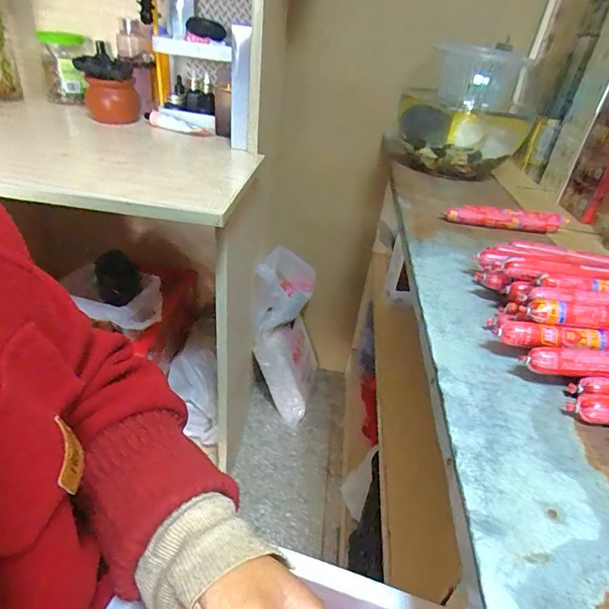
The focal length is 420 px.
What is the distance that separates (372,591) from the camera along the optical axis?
0.293 m

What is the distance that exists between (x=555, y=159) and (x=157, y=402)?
85.4cm

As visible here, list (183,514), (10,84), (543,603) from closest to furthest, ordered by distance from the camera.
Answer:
(543,603)
(183,514)
(10,84)

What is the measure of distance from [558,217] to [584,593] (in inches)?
20.48

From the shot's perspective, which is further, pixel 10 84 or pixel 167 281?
pixel 167 281

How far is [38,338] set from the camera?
0.222m

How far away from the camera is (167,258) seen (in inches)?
51.31

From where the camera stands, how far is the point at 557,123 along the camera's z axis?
33.45 inches

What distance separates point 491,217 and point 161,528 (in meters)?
0.545

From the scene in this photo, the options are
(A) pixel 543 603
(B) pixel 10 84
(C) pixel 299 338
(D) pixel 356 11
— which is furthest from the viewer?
(C) pixel 299 338

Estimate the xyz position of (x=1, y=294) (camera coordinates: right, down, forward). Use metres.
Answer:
(-0.147, -0.005, 0.206)

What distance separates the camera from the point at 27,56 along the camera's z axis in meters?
0.969

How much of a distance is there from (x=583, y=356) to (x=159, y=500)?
308 mm

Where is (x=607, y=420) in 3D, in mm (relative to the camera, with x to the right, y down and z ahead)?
(207, 79, 288)

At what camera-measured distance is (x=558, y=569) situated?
208 millimetres

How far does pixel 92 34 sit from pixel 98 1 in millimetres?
70

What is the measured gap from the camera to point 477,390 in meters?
0.310

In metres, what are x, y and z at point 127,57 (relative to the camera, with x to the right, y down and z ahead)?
(-0.367, -0.514, 0.881)

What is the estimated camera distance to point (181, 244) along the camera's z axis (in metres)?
1.219

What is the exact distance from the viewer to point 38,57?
97.5 cm

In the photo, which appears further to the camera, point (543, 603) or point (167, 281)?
point (167, 281)

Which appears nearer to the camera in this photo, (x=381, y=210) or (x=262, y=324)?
(x=381, y=210)

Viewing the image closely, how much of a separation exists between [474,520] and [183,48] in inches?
36.31
